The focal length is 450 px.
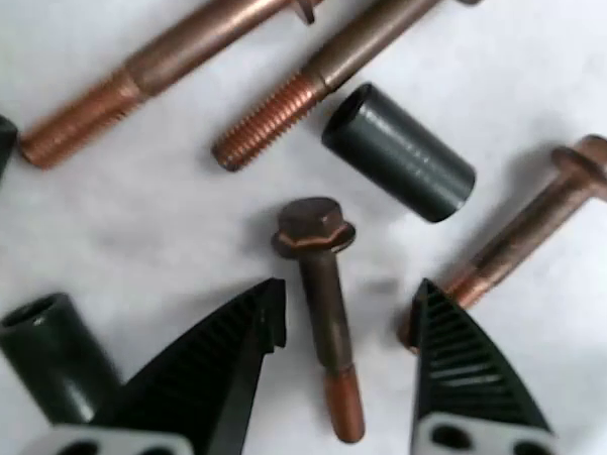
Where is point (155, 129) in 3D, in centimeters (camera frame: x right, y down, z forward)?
(-3.6, -2.4, 11.1)

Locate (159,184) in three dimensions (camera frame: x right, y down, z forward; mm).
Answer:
(-36, -11, 114)

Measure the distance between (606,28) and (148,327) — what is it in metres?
0.145

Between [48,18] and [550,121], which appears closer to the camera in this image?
[48,18]

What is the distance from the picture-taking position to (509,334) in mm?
137

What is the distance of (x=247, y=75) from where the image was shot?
111 mm

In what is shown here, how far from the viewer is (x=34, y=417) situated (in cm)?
12.4

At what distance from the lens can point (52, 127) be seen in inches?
4.00

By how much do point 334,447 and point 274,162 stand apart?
3.45 inches

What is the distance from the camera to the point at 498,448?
0.243 ft

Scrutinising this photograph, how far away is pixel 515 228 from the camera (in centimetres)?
11.9

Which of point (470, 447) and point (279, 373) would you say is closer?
point (470, 447)

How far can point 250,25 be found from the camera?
3.91 inches

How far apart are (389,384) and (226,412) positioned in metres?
0.064

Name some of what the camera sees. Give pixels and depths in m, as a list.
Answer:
- copper bolt [325,315]: 0.118 m
- white table [135,240]: 0.116 m

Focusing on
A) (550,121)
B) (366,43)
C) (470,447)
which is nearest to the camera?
(470,447)

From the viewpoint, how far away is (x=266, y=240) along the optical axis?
0.121 metres

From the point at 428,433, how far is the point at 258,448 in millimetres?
73
